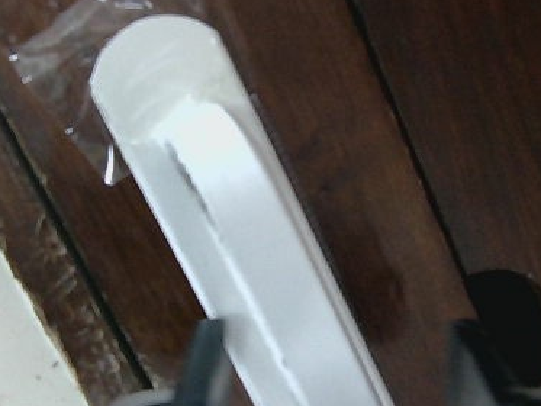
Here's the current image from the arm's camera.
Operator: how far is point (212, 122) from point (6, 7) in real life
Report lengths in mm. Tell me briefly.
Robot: That's roughly 49 millimetres.
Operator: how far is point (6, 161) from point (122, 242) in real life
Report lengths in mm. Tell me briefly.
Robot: That's roughly 30 millimetres.
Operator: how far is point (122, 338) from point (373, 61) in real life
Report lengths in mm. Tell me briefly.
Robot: That's roughly 85 millimetres.
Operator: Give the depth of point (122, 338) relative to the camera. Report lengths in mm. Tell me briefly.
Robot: The depth is 155 millimetres.
